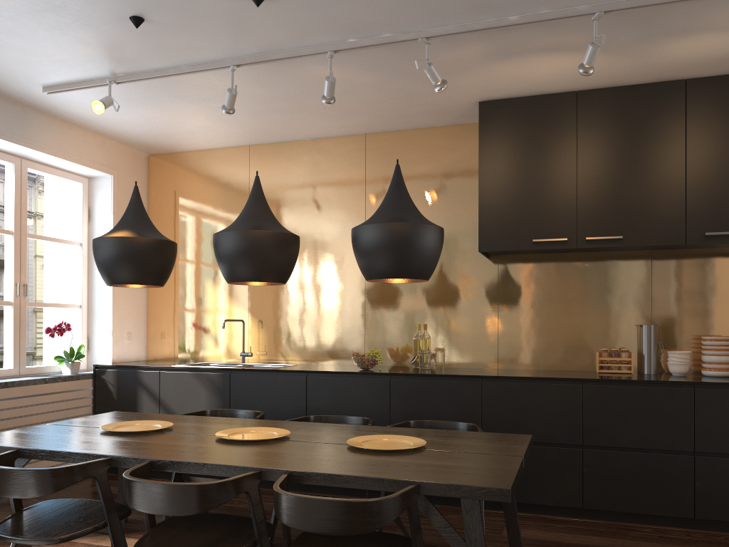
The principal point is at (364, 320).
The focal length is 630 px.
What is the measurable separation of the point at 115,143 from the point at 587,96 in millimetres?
3837

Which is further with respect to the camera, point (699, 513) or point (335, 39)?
point (699, 513)

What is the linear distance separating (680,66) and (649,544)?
2.82 metres

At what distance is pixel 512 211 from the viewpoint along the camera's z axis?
4.32 meters

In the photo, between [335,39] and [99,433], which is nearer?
[99,433]

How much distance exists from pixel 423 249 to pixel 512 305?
2.32 meters

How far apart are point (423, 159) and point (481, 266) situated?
98 centimetres

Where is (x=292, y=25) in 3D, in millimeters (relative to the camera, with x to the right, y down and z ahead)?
(-379, -1552, 3306)

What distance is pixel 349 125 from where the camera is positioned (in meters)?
4.96

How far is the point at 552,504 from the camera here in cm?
400

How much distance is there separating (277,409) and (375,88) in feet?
7.71

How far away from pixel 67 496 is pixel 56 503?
5.97 feet

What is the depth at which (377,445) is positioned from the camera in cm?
280

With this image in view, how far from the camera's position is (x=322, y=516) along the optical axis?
1979 mm

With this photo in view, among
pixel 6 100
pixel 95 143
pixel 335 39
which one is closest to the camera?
pixel 335 39

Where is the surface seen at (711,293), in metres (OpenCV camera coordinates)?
(2.40, -0.19, 4.35)

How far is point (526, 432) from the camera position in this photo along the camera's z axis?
4.05 m

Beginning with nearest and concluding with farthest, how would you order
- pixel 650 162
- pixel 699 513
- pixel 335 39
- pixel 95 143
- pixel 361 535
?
pixel 361 535, pixel 335 39, pixel 699 513, pixel 650 162, pixel 95 143

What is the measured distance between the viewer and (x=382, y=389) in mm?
4367

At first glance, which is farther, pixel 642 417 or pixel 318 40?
pixel 642 417

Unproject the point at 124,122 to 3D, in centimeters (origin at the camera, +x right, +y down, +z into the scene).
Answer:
(-187, -154, 491)

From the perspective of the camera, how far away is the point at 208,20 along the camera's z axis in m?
3.25

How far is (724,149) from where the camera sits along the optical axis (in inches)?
154
